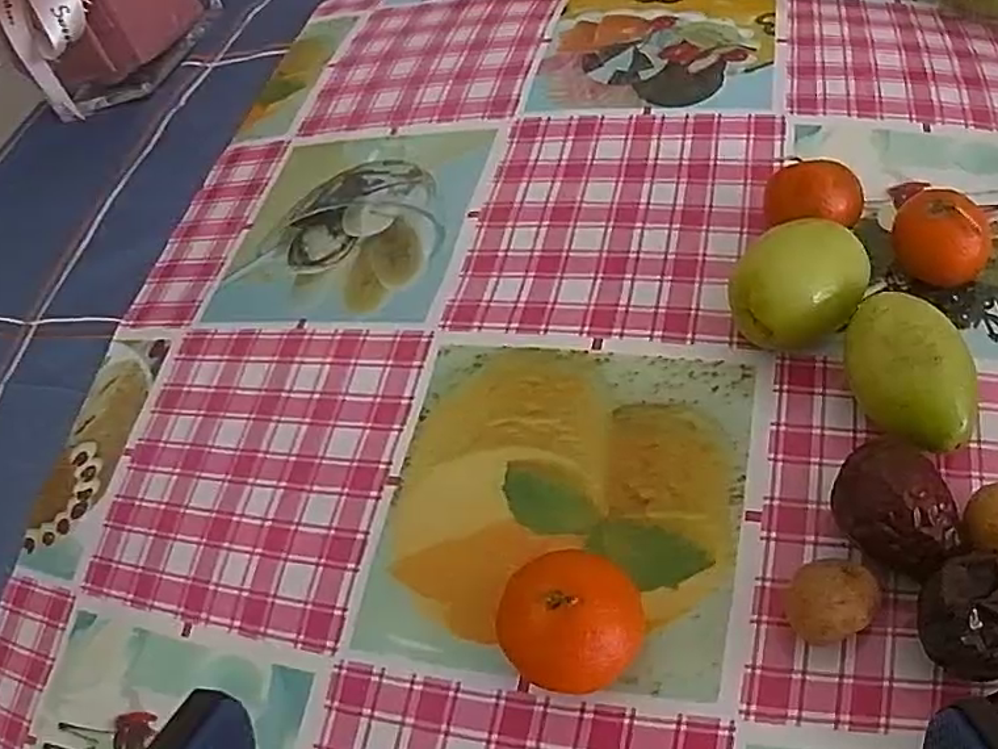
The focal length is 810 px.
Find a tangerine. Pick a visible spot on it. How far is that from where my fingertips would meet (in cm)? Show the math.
Where the fingertips would meet: pixel (579, 670), depth ≈ 13.1 cm
Tangerine: pixel (570, 623), depth ≈ 20.2 cm
Forward = object depth − fingertip depth = 20.2 − 13.1 = 7.1 cm
Right of the fingertips ≈ -0.2 cm
Down from the fingertips ≈ 0.7 cm
Total distance = √(forward² + right² + down²) = √(7.1² + (-0.2)² + 0.7²) = 7.1 cm
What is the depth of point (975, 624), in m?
0.180
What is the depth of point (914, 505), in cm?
20.2
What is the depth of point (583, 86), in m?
0.353
